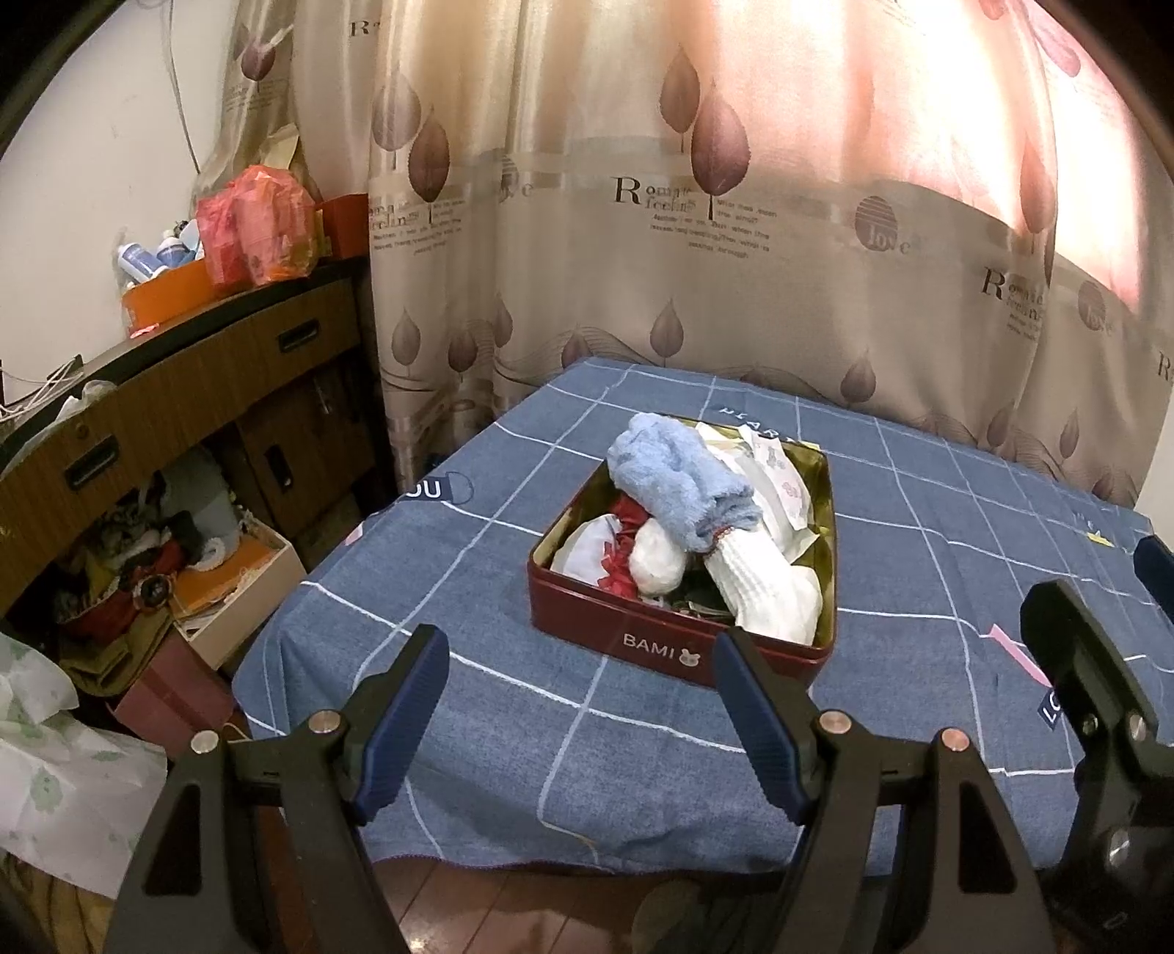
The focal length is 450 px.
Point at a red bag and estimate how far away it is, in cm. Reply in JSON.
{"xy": [253, 224], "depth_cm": 48.9}
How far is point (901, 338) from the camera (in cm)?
47.3
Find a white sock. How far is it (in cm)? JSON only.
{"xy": [763, 588], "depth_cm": 22.9}
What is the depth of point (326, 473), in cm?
79.9
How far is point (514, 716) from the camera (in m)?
0.218
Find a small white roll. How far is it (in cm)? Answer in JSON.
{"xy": [657, 558], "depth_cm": 25.9}
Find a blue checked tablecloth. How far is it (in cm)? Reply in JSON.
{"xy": [917, 529], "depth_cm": 34.2}
